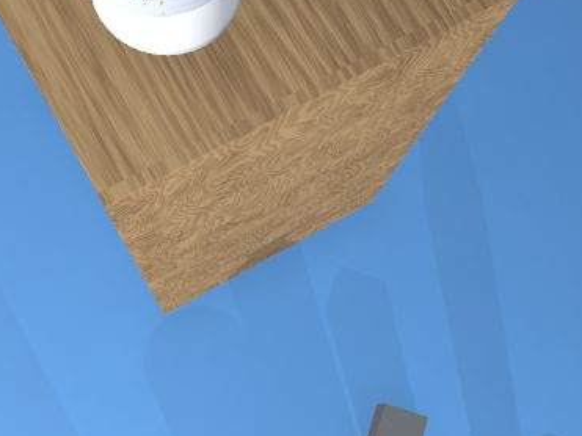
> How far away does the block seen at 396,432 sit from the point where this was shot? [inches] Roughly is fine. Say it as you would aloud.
Thirty-one inches
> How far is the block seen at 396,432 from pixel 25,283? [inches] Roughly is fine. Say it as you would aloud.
Sixteen inches
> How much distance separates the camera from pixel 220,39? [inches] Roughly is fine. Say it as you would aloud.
Seventeen inches
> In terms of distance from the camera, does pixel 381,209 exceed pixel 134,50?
Yes
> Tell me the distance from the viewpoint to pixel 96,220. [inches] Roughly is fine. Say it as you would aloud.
Thirty-three inches
